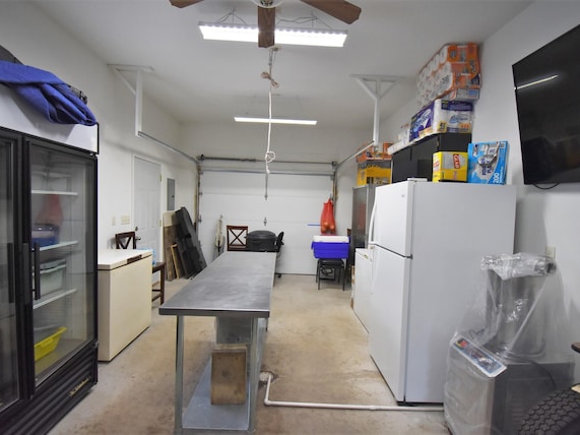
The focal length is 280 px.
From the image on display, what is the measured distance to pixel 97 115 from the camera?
9.82 ft

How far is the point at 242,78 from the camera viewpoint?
11.4ft

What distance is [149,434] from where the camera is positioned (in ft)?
5.66

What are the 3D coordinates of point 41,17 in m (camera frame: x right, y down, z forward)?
(-2.08, -1.66, 2.26)

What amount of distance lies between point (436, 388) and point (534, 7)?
9.41 feet

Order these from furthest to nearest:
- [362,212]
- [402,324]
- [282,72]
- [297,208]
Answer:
[297,208] > [362,212] > [282,72] > [402,324]

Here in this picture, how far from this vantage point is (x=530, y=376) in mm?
1550

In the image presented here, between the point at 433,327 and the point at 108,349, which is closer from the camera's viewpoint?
the point at 433,327

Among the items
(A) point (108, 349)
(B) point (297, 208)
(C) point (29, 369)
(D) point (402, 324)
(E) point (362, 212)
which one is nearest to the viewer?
(C) point (29, 369)

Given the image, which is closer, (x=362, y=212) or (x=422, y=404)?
(x=422, y=404)

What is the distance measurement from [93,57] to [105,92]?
36 centimetres

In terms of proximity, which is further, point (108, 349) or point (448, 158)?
point (108, 349)

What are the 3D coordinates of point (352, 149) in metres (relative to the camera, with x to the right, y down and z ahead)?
(1.30, -1.40, 5.75)

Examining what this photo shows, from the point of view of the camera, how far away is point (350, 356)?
2.72 m

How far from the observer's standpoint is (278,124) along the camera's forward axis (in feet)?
18.3

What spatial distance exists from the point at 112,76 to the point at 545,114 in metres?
4.12

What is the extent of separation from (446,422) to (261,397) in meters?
1.29

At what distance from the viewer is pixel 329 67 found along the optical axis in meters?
3.13

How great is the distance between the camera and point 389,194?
2302 millimetres

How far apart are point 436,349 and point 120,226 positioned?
3674mm

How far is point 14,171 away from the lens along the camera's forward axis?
4.75 ft

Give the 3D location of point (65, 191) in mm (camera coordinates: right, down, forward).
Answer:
(-1698, -196, 2052)

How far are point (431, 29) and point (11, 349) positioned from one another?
148 inches
